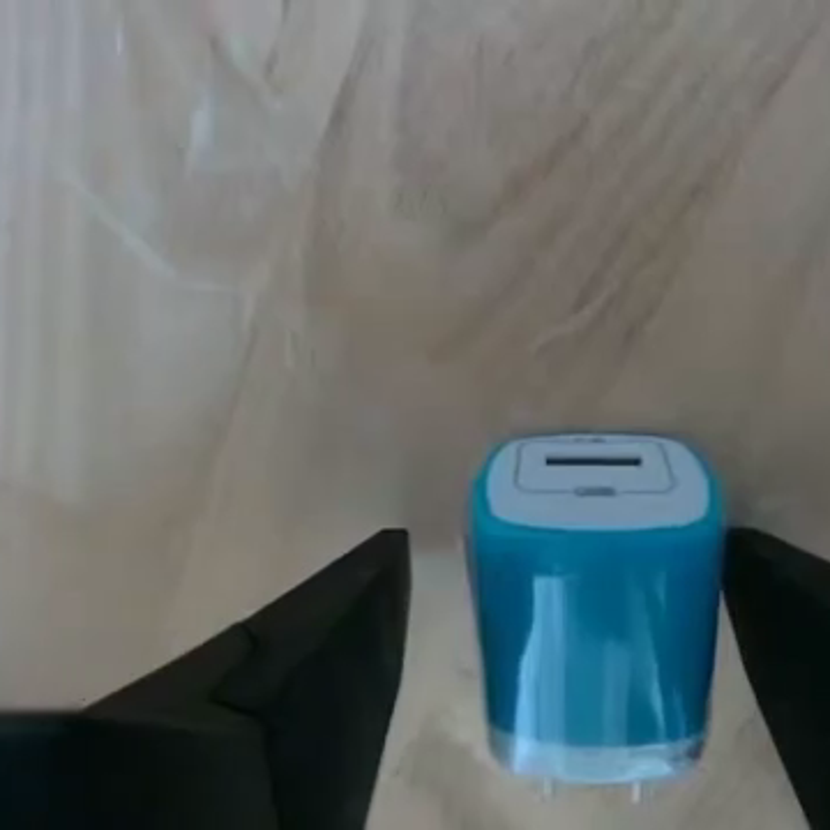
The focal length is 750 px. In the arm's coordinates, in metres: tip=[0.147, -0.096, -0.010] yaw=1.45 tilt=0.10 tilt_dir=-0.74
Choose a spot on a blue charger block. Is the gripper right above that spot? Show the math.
Blue charger block: pixel (600, 605)
Going straight down, the gripper lands at: (566, 552)
Gap right in the picture ~ 0.003 m
Gap up in the picture ~ 0.010 m, after correcting for the viewing angle (in raw pixels, the point is below the landing spot)
Picture right, in the arm's axes = (cos(yaw), sin(yaw)) = (cos(1.45), sin(1.45)) = (0.121, 0.993)
Picture up, in the arm's axes = (-sin(yaw), cos(yaw)) = (-0.993, 0.121)
Move = gap right * picture right + gap up * picture up = 0.003 * (0.121, 0.993) + 0.010 * (-0.993, 0.121) = (-0.010, 0.004) m
Target = tip + move = (0.147, -0.096) + (-0.010, 0.004) = (0.137, -0.092) m
Length of the move = sqrt((-0.010)**2 + 0.004**2) = 0.011 m
Lined up (within 0.02 m)? 0.011 < 0.02, so yes
